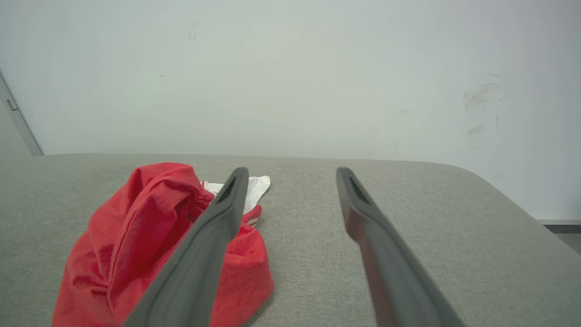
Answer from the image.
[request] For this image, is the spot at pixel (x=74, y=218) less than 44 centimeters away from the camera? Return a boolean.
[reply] True
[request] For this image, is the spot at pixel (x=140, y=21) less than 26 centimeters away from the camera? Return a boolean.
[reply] False
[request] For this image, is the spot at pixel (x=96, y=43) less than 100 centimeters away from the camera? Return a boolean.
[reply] True
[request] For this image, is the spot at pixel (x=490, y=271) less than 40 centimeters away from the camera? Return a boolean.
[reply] True
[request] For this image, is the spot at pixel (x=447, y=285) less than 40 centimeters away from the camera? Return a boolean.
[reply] True
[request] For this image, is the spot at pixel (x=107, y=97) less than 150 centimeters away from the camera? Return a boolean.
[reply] True
